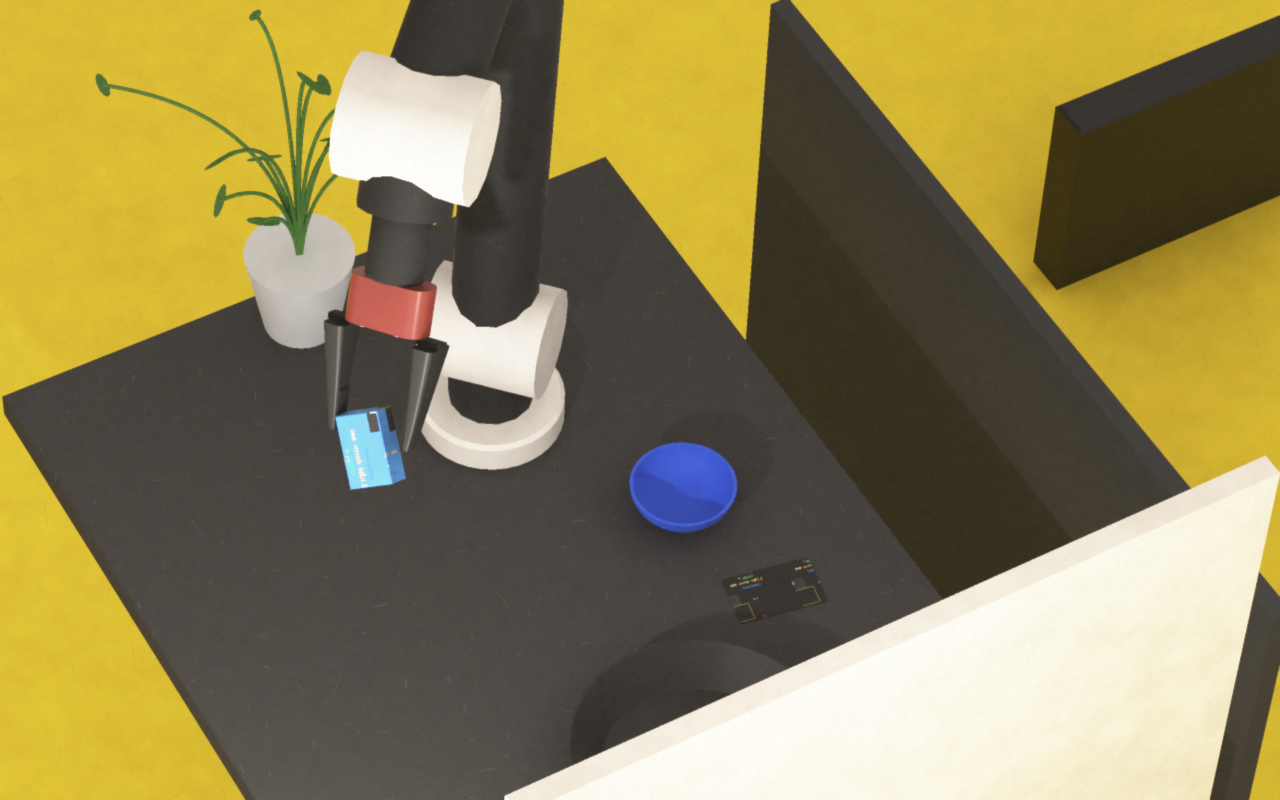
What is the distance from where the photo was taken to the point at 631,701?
4.20 m

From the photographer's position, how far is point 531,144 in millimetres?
4144

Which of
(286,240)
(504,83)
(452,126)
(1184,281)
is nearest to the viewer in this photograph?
(452,126)

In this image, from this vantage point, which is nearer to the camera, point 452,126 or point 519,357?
point 452,126

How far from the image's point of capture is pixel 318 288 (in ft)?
14.40

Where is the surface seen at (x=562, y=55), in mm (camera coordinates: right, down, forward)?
(-96, -426, 5763)

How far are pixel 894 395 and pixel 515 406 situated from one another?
51.7 cm

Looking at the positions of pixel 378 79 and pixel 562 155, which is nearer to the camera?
pixel 378 79

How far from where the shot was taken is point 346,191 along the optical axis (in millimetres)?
5605

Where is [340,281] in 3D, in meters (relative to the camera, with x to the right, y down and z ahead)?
(-0.283, -0.112, 4.398)

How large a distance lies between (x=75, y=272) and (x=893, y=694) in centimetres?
215.9

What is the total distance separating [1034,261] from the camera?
5558mm

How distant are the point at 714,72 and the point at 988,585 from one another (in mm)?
2272

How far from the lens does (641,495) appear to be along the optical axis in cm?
434.8

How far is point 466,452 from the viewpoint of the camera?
4360 millimetres

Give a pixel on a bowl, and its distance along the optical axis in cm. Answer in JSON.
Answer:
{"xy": [683, 487], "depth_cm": 436.7}

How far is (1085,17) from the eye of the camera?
5.83 meters

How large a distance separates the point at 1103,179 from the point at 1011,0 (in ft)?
1.65
